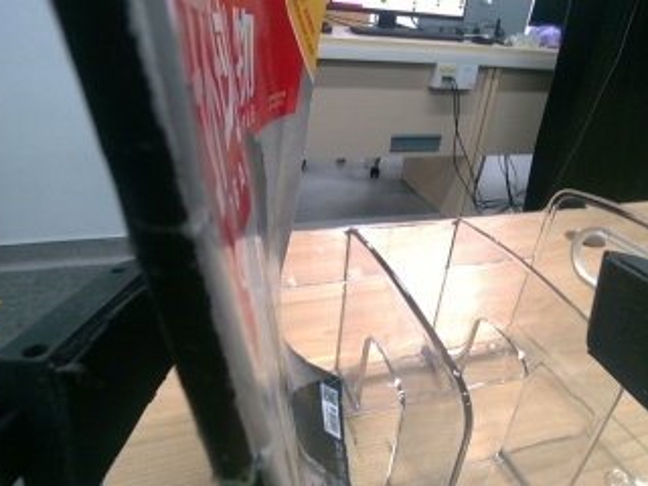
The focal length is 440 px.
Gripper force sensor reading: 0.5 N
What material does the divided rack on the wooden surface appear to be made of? The rack appears to be made of clear plastic, such as acrylic.
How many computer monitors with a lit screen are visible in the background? One monitor
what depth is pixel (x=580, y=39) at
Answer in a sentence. Measured from the camera, pixel (x=580, y=39) is 4.4 feet away.
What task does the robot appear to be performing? Handling a packaged item at a rack
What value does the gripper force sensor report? The gripper force sensor reports 0.5 N.
